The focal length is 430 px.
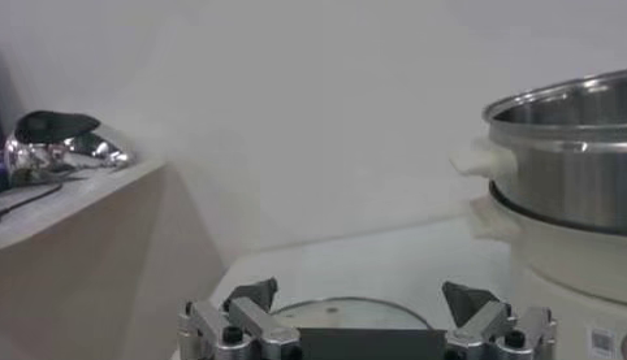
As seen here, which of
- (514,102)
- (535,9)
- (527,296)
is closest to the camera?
(527,296)

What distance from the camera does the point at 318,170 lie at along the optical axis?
2.284ft

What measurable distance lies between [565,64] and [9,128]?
0.892 m

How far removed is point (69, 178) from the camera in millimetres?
639

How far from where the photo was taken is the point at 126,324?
79.6 centimetres

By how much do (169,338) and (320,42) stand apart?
1.921ft

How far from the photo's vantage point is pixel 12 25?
0.703m

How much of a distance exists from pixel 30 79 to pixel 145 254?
1.092 feet

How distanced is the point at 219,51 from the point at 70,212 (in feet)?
1.036

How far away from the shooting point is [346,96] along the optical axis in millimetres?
665

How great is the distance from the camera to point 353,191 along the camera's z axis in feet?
2.290

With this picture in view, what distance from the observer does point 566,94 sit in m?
0.435

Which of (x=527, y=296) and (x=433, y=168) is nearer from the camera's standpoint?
(x=527, y=296)

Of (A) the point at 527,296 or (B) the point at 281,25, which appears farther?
(B) the point at 281,25

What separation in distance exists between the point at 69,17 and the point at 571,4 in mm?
759

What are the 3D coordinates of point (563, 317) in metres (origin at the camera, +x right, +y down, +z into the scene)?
(0.192, 0.105, 0.309)

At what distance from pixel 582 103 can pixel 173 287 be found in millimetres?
685

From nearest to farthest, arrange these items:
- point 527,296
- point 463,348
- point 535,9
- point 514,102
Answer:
1. point 463,348
2. point 527,296
3. point 514,102
4. point 535,9

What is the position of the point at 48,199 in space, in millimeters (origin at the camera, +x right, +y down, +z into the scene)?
(-309, 23, 522)

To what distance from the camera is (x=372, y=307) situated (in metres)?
0.500

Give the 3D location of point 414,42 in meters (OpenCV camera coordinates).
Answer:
(0.153, -0.207, 0.636)

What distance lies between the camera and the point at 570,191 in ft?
0.881
